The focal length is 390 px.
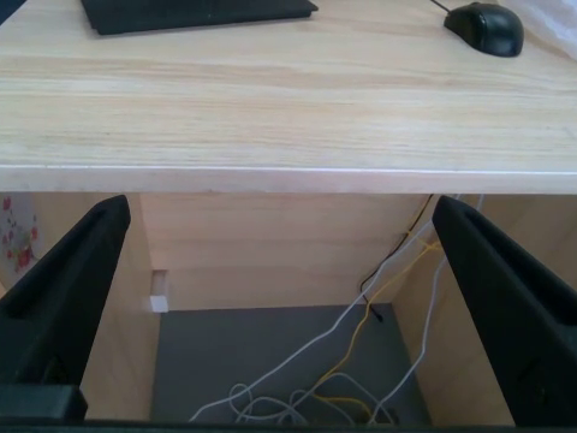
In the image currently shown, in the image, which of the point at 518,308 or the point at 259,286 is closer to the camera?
the point at 518,308

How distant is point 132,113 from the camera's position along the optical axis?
249 millimetres

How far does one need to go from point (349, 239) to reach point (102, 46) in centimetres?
80.9

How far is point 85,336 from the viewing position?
3.64 inches

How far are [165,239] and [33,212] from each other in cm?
59.5

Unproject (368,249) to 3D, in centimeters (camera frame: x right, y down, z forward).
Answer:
(20.7, 9.1, 107.3)

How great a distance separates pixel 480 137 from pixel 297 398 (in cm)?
94.9

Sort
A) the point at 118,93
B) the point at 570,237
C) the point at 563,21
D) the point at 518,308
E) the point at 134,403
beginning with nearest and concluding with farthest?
1. the point at 518,308
2. the point at 118,93
3. the point at 563,21
4. the point at 570,237
5. the point at 134,403

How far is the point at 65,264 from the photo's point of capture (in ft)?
0.303

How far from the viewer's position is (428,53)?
1.264ft

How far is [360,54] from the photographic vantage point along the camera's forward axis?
36.3 centimetres

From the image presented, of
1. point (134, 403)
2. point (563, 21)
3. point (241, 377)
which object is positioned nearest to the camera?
point (563, 21)

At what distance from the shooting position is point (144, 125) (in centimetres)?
24.0

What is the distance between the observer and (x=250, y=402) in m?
1.027

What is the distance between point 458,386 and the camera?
0.971m

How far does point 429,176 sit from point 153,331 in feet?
3.046

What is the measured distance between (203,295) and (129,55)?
89.6cm

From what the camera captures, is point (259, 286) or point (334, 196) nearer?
point (334, 196)

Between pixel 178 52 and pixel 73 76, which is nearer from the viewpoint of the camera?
pixel 73 76

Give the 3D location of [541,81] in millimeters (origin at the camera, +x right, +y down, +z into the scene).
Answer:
(222, -119, 369)

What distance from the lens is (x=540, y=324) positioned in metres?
0.089

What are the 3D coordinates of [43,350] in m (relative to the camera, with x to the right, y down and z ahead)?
(-0.048, 0.027, 0.073)

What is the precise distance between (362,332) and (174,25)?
104.6cm
